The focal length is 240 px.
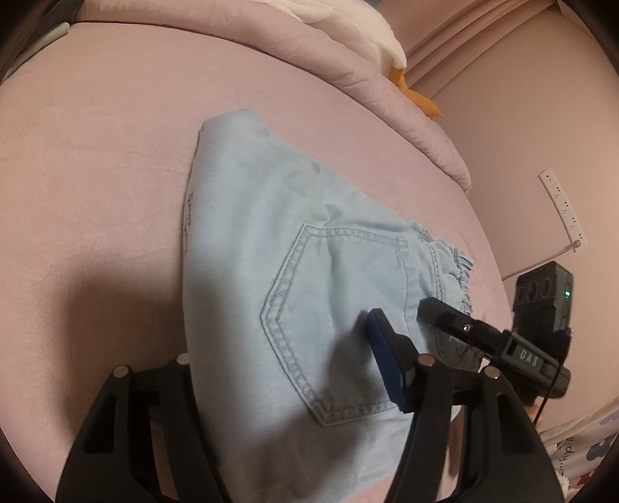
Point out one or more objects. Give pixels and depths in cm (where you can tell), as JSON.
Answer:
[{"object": "folded pants", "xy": [294, 271], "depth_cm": 11.2}, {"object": "pink bed", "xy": [97, 174]}]

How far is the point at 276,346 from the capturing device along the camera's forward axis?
0.303ft

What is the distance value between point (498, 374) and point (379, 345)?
5.6cm

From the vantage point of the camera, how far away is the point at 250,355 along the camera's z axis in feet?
0.278

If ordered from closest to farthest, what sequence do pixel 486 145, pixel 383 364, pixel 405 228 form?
pixel 383 364 < pixel 405 228 < pixel 486 145

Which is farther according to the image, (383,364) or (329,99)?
(329,99)

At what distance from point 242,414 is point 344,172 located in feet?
0.729

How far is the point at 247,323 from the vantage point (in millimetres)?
90

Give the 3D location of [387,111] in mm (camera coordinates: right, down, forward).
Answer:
(163, -305, 430)

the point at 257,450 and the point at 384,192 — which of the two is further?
the point at 384,192

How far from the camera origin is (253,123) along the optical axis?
0.140 meters

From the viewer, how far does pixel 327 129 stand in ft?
0.860

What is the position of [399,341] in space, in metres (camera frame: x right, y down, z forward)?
(0.037, 0.037, 0.091)

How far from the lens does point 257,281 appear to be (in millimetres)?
101

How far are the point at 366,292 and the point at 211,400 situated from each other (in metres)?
0.095

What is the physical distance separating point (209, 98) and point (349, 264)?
0.609 ft

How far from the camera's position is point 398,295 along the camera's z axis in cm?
14.2

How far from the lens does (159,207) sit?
0.339 ft
